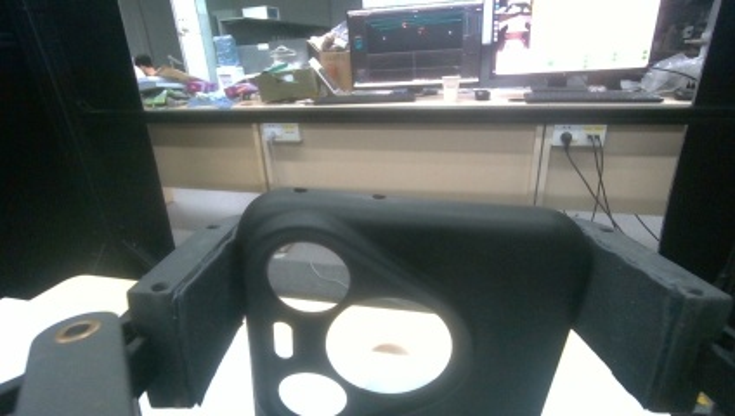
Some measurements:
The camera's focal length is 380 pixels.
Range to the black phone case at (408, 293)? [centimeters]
8.4 centimeters
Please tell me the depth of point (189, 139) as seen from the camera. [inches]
71.1 inches
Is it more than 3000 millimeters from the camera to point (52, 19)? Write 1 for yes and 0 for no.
0
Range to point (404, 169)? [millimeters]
1639 millimeters
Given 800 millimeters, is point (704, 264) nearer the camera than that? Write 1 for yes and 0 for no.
0
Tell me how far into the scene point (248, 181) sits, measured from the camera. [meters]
1.829 meters
